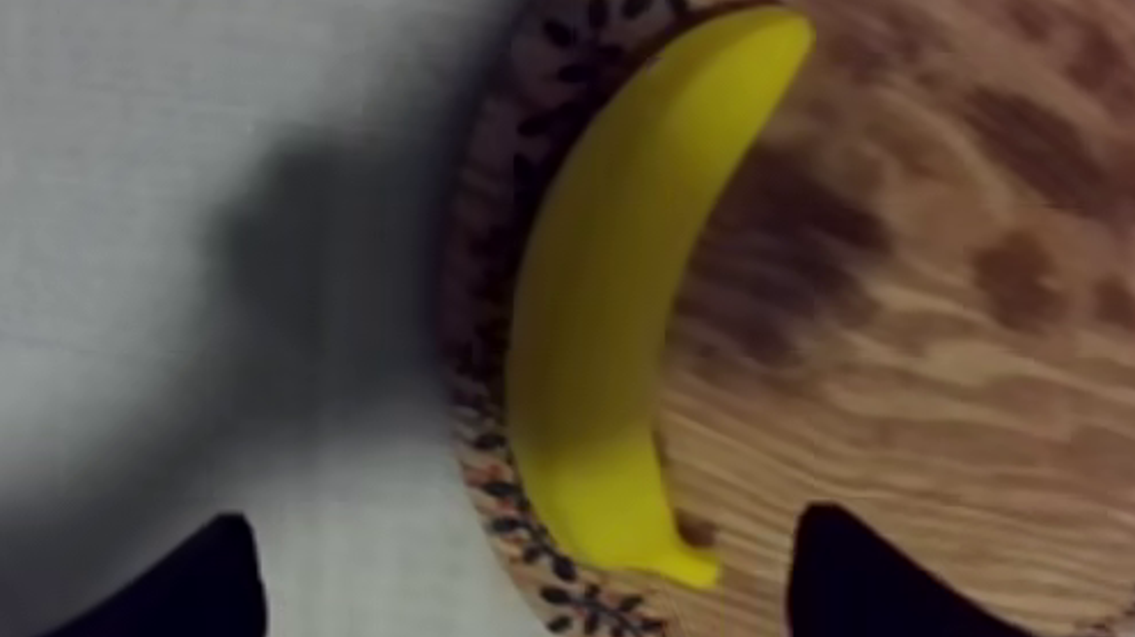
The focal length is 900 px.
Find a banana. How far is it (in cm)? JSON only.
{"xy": [652, 163], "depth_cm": 17.9}
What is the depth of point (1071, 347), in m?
0.235
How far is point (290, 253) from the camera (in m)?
0.211
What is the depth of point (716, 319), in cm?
22.5
